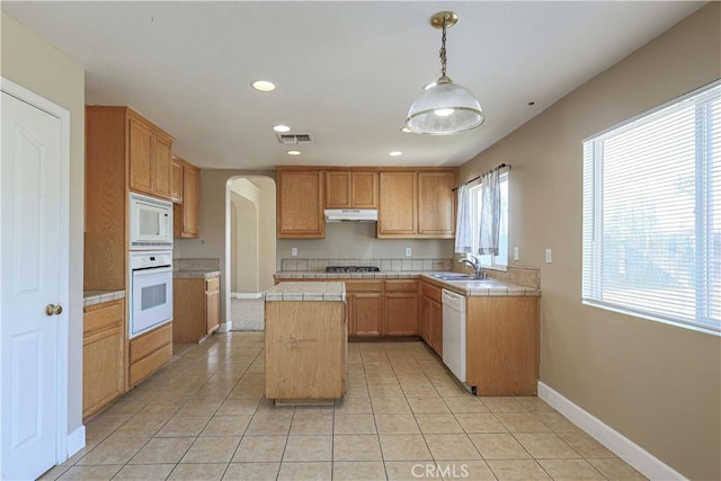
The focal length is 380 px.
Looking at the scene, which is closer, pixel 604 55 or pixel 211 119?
pixel 604 55

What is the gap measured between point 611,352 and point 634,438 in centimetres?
47

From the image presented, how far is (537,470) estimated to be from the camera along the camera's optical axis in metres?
2.10

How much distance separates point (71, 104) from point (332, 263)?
3.72 metres

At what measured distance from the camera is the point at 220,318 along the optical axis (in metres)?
5.46

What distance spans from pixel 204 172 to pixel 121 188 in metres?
2.59

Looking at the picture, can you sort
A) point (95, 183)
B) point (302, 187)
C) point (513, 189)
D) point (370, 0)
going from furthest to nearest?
point (302, 187) → point (513, 189) → point (95, 183) → point (370, 0)

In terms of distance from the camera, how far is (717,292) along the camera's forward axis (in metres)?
1.71

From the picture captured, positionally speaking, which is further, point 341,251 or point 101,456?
point 341,251

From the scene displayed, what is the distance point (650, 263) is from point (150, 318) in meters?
3.70

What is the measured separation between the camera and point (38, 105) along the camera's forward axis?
2.02 m

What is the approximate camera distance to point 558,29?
1.93 metres

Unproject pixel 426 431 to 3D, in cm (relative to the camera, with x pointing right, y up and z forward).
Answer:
(44, -128, 253)

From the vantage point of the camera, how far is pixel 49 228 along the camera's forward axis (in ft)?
6.89

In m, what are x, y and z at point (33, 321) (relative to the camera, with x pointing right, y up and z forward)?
(-1.72, -0.43, 1.99)

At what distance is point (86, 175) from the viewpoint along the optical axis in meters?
2.96

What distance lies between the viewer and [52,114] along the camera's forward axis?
2.11 meters

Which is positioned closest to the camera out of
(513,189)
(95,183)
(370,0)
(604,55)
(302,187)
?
(370,0)

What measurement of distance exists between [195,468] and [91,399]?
1.04 metres

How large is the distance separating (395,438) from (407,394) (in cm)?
76

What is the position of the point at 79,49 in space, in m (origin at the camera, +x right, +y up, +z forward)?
(-1.58, 1.08, 2.13)

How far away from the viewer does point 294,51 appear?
2.13m

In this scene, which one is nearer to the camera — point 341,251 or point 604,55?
point 604,55
